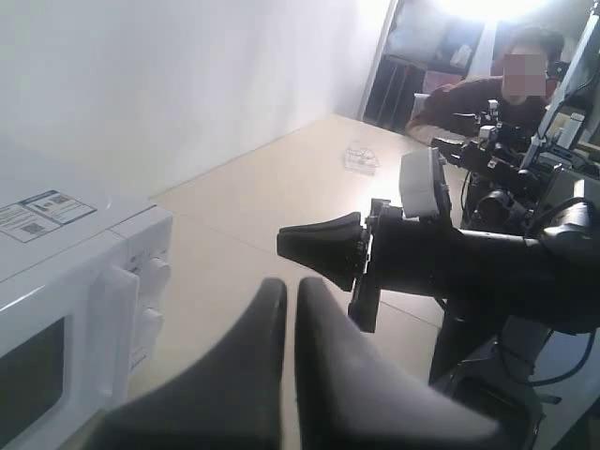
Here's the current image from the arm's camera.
Distance of the microwave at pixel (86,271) from the lens? [cm] Tell me briefly.
About 45.2 cm.
The microwave, left or right of the fingertips, and how much? [cm] Tell me briefly.
20.7 cm left.
